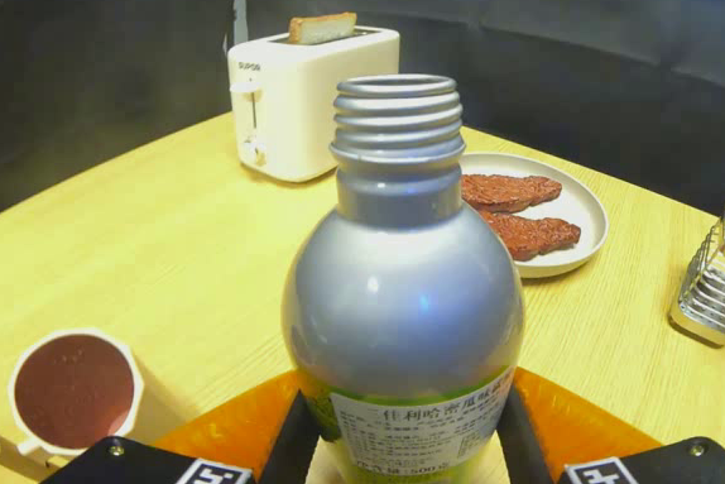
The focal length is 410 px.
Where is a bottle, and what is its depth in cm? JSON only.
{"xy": [401, 317], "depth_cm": 8.1}
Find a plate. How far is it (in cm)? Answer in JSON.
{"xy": [575, 207], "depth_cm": 40.7}
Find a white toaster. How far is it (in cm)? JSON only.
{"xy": [288, 75], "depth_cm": 39.0}
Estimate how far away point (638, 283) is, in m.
0.327
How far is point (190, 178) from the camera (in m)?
0.475
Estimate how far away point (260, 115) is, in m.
0.427
